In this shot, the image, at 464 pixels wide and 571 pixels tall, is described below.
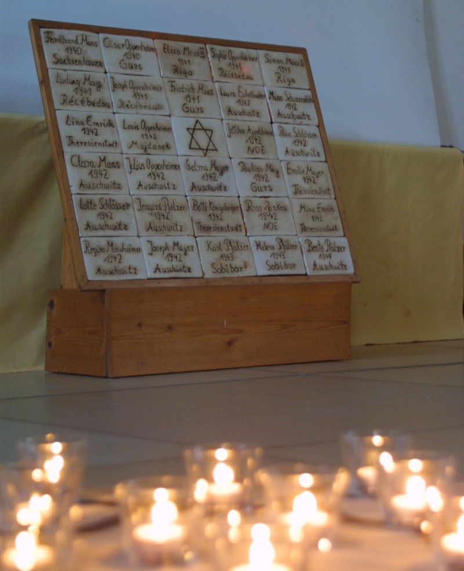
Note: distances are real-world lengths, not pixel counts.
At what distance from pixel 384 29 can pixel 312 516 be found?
3.16 meters

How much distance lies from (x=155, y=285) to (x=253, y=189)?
0.47 metres

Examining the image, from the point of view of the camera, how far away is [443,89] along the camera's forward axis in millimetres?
4051

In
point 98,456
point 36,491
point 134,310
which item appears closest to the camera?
point 36,491

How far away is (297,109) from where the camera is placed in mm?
2863

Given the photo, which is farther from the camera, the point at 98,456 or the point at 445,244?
the point at 445,244

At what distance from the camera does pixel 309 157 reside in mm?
2830

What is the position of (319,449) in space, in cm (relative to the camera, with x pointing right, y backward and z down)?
(13, -142, 24)

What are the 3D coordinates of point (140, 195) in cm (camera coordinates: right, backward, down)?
(-24, -249, -23)

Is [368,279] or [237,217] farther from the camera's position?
[368,279]

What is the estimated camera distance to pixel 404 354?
116 inches

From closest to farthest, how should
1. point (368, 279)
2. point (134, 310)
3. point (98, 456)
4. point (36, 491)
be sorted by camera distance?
point (36, 491) < point (98, 456) < point (134, 310) < point (368, 279)

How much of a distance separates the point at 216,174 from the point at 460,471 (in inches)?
60.0

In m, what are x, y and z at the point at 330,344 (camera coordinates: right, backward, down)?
(0.28, -2.72, 0.17)

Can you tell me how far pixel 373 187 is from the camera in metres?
3.30

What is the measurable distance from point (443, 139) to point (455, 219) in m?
0.62

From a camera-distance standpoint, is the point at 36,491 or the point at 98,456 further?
the point at 98,456

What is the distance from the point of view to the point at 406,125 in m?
3.65

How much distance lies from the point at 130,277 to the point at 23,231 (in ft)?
1.34

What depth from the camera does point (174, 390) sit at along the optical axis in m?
2.10

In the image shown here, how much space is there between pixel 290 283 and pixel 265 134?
460 millimetres

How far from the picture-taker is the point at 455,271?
3525 mm

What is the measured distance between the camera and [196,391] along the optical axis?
2.08 metres
